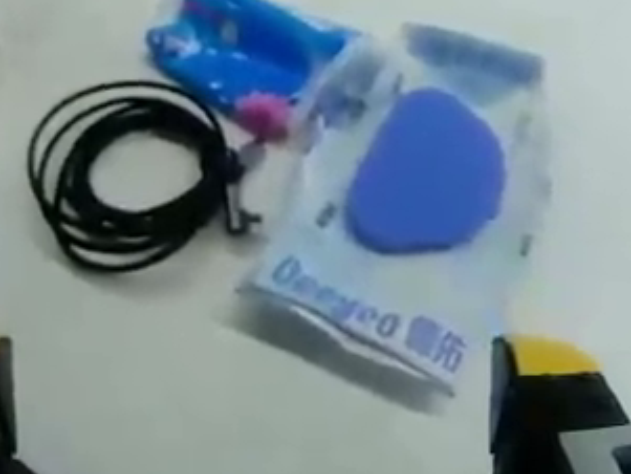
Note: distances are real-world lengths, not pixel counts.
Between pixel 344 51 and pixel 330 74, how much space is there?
0.015 metres

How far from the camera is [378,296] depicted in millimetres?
187

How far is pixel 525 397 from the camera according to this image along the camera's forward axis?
0.088 m

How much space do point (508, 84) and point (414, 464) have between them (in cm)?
21.7

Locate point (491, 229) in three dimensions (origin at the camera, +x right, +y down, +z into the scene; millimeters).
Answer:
(86, -1, 205)

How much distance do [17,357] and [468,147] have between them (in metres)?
0.250

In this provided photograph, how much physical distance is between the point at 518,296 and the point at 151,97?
226mm

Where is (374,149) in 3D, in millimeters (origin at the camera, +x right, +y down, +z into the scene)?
(31, -44, 226)

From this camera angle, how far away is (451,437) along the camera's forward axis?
0.558 ft

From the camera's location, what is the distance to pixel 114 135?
0.231 m

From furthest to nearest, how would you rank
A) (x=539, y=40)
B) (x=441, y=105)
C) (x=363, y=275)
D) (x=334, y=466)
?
1. (x=539, y=40)
2. (x=441, y=105)
3. (x=363, y=275)
4. (x=334, y=466)

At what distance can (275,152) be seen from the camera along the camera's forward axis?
0.237m

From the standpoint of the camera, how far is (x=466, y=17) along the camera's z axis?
312mm

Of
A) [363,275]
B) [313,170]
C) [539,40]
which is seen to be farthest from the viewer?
[539,40]

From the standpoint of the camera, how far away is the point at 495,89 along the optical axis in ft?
0.816

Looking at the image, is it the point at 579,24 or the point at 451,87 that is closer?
the point at 451,87

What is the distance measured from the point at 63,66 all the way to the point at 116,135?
99 millimetres

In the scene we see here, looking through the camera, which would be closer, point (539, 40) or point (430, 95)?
point (430, 95)

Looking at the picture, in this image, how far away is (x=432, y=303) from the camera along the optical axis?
187mm

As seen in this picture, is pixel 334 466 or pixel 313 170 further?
pixel 313 170

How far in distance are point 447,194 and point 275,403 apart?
0.125 metres

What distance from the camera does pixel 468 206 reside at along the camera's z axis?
0.209 m

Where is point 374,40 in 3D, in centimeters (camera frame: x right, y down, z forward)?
(4.1, -12.5, 26.6)
